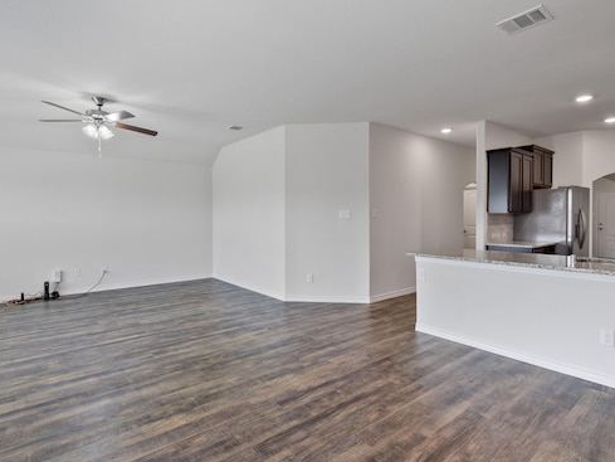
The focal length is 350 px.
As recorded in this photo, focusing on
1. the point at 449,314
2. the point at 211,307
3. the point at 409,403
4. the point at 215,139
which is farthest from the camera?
the point at 215,139

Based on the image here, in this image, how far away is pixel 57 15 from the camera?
7.72 ft

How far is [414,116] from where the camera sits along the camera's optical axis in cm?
478

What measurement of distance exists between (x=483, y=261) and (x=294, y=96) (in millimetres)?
2635

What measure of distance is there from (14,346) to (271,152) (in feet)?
12.9

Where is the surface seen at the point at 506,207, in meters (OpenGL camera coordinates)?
(2.82, 0.34, -4.94)

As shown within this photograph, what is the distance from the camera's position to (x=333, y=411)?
2.41m

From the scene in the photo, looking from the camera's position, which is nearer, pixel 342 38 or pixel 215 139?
pixel 342 38

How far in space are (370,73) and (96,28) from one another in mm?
2228

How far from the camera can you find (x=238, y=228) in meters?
6.63

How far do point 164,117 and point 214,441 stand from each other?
415cm

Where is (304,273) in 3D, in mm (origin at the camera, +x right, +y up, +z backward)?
(-34, -645, -5344)

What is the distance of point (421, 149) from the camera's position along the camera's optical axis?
597 centimetres

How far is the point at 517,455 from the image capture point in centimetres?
195

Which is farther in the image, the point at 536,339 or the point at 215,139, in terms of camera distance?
the point at 215,139

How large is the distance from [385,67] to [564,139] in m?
4.40

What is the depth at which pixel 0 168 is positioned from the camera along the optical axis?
17.9 ft

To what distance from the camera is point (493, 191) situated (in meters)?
5.07

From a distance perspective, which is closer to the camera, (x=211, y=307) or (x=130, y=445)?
(x=130, y=445)

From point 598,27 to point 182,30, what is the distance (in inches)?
115

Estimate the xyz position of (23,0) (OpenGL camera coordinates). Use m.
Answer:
(-1.75, 1.42, -2.19)

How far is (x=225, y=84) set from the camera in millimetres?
3602

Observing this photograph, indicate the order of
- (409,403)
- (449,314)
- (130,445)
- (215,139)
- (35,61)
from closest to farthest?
(130,445) < (409,403) < (35,61) < (449,314) < (215,139)
